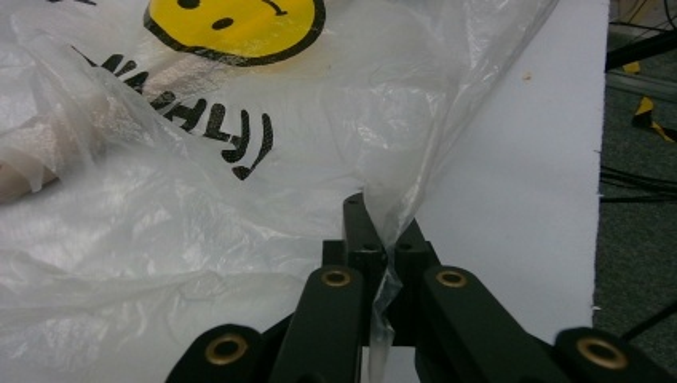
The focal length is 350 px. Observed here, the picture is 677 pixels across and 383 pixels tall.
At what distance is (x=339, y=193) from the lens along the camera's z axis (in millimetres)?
134

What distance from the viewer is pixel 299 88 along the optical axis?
0.562 feet

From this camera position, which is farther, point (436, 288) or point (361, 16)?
point (361, 16)

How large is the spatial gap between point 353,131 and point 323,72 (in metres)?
0.042

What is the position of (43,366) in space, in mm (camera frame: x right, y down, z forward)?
(-80, 48, 94)

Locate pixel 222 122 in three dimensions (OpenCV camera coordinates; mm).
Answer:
(-55, -33, 165)

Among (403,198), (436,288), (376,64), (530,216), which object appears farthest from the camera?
(376,64)

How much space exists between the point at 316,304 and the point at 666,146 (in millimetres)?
1310

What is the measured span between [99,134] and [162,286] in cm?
9.5

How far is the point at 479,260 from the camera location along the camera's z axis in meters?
0.132

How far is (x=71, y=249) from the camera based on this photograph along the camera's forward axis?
12.3cm

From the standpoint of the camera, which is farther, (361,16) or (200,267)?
(361,16)

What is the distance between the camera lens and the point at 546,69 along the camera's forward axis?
18.8cm

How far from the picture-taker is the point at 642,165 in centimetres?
94.3

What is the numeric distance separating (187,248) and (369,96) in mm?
103

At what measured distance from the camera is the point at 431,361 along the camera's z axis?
6.5 centimetres

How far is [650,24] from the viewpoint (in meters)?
1.182

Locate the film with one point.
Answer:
(391, 232)
